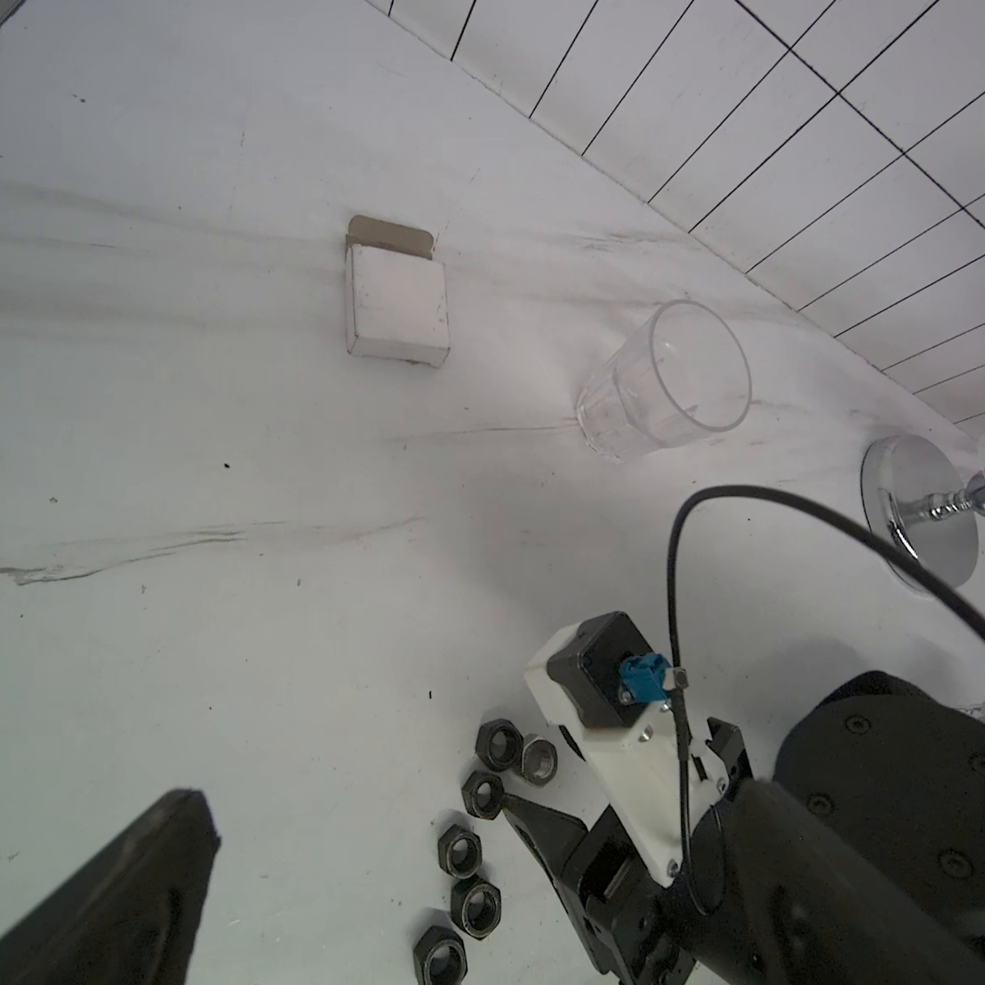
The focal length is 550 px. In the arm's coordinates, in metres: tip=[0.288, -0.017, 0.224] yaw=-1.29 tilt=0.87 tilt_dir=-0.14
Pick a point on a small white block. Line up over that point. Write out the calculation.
Small white block: at (393, 281)
Spot straight below the gripper: (266, 723)
Offset right in the image: about 0.051 m
Offset up in the image: about 0.241 m
Image right, in the arm's axes = (cos(yaw), sin(yaw)) = (cos(-1.29), sin(-1.29)) = (0.277, -0.961)
Image up, in the arm's axes = (-sin(yaw), cos(yaw)) = (0.961, 0.277)
Move = offset right * image right + offset up * image up = 0.051 * (0.277, -0.961) + 0.241 * (0.961, 0.277) = (0.246, 0.018) m
Goal = tip + move = (0.288, -0.017) + (0.246, 0.018) = (0.534, 0.001) m
Length of the move = sqrt(0.246^2 + 0.018^2) = 0.247 m
Lined up before moving (within 0.02 m)? 0.247 >= 0.02, so no
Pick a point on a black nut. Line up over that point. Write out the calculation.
Black nut: at (437, 952)
Spot straight below the gripper: (266, 723)
Offset right in the image: about 0.093 m
Offset up in the image: about -0.104 m
Image right, in the arm's axes = (cos(yaw), sin(yaw)) = (cos(-1.29), sin(-1.29)) = (0.277, -0.961)
Image up, in the arm's axes = (-sin(yaw), cos(yaw)) = (0.961, 0.277)
Move = offset right * image right + offset up * image up = 0.093 * (0.277, -0.961) + (-0.104) * (0.961, 0.277) = (-0.074, -0.118) m
Goal = tip + move = (0.288, -0.017) + (-0.074, -0.118) = (0.214, -0.135) m
Length of the move = sqrt((-0.074)^2 + (-0.118)^2) = 0.139 m
Lined up before moving (within 0.02 m)? 0.139 >= 0.02, so no
